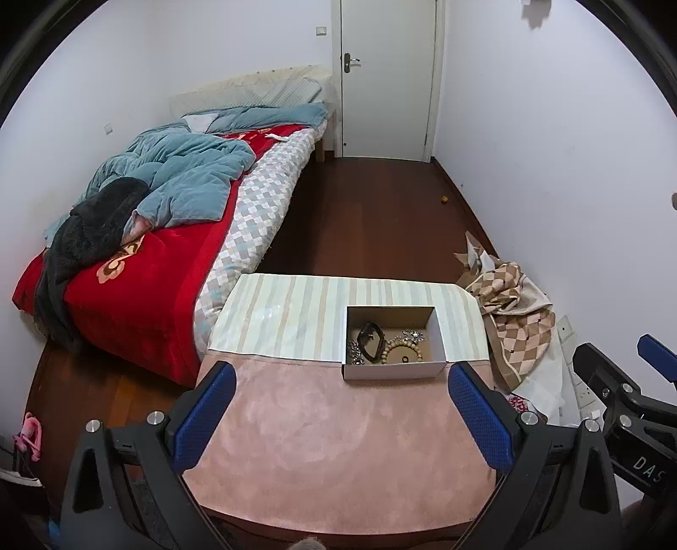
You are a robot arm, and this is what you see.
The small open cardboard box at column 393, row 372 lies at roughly 16.6 in from the camera.
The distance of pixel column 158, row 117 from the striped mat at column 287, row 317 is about 103.5 in.
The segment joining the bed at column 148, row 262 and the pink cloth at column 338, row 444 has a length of 25.7 in.
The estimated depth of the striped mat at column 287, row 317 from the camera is 21.2 in.
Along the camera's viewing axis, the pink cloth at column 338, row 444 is 14.6 in out.
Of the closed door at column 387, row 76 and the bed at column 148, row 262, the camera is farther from the closed door.
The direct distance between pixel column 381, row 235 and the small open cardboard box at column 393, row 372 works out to 43.5 in.
